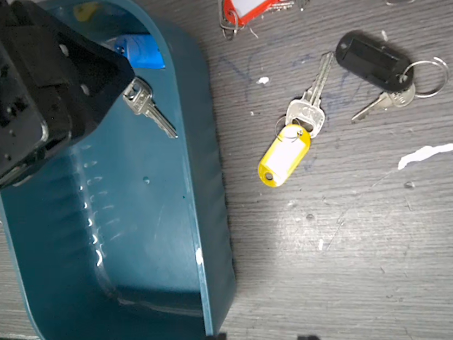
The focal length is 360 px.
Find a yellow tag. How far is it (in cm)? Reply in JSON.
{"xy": [288, 149], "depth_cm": 25.0}
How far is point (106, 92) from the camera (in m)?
0.199
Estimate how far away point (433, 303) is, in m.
0.244
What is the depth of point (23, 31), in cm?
15.1
